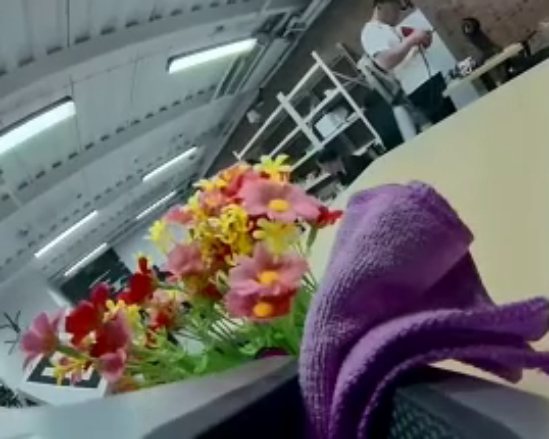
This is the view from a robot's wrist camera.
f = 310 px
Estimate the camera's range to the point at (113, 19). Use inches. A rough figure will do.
93
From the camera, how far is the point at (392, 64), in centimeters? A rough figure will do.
184
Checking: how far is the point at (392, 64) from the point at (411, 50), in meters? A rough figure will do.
0.16
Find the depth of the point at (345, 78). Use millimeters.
3990
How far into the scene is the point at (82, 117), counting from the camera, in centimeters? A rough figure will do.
339
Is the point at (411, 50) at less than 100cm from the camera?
No
